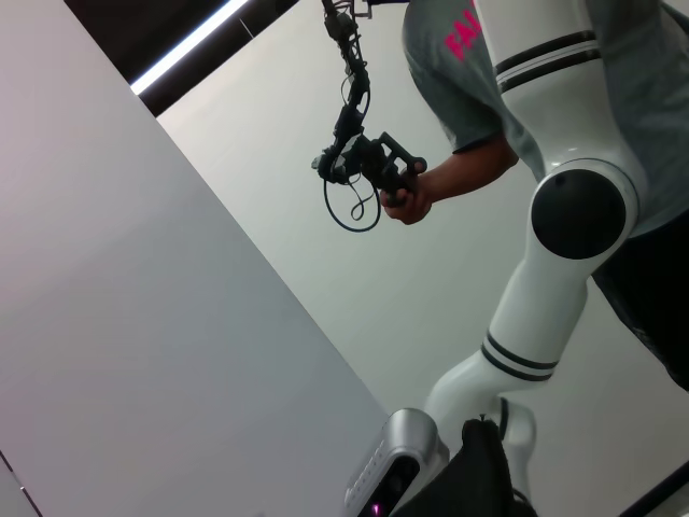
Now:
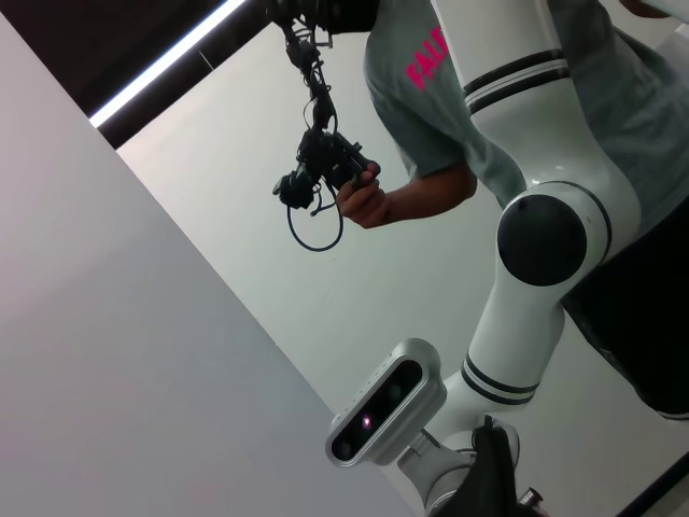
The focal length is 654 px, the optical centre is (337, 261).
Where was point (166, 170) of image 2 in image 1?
[205, 138]
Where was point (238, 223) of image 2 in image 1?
[274, 193]
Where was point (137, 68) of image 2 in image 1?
[178, 34]
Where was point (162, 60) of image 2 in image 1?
[203, 27]
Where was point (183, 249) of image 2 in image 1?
[220, 218]
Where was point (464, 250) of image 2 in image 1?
[500, 226]
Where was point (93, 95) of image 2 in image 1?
[135, 60]
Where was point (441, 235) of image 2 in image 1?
[477, 210]
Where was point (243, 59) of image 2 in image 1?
[284, 27]
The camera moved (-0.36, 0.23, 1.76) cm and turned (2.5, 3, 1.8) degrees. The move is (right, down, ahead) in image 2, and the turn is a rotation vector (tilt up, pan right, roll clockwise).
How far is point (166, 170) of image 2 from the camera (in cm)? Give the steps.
In image 1: (205, 138)
Lens distortion: small
Without the rotation = (205, 138) rotated by (-2.5, -3, -1.8) degrees = (167, 171)
Parallax in x = 167 - 166 = 1 px, too small to triangulate
Depth ≈ 291.9 cm
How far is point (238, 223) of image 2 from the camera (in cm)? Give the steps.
In image 1: (274, 193)
Lens distortion: small
Without the rotation = (274, 193) rotated by (-2.5, -3, -1.8) degrees = (238, 224)
Parallax in y = 224 - 223 = 1 px, too small to triangulate
Depth ≈ 275.3 cm
